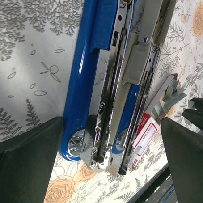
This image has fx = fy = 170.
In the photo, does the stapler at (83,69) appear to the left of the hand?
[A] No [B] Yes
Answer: B
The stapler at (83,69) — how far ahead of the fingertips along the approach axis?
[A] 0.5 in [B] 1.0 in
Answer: B
